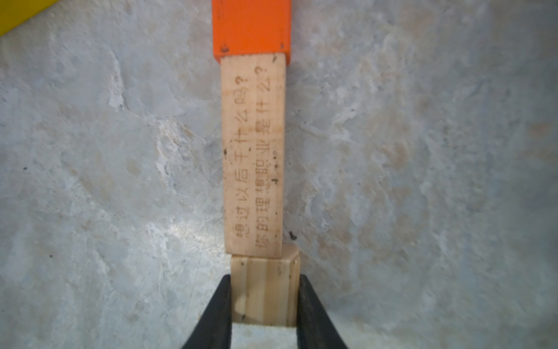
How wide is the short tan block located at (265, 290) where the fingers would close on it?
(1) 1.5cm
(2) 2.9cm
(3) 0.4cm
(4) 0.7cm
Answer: 2
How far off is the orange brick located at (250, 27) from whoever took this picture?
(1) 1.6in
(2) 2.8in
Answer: 2
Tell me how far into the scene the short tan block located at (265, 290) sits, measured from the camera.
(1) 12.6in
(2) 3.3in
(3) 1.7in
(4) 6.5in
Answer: 2
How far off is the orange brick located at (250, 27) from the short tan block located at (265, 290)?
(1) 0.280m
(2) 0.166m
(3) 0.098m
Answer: 3
